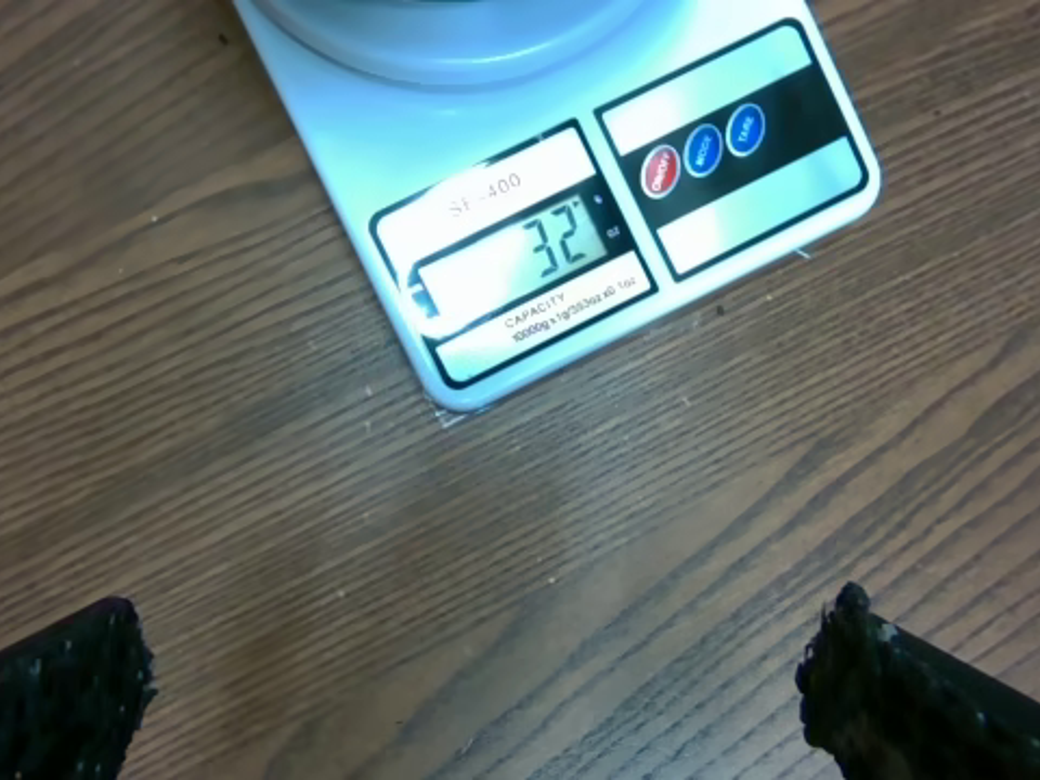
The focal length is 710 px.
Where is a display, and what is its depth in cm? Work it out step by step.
Position in the image: (469, 282)
Edge pixels: (417, 307), (595, 223)
Apparent size = √((595 - 417)² + (307 - 223)²) = 197 px
Physical size ≈ 5.7 cm
Depth = focal length × physical size / apparent size = 710 × 5.7 / 197 = 20.5 cm
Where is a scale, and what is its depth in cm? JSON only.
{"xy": [583, 152], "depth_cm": 20.4}
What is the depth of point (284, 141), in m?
0.22
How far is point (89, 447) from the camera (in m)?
0.21
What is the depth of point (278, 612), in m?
0.21
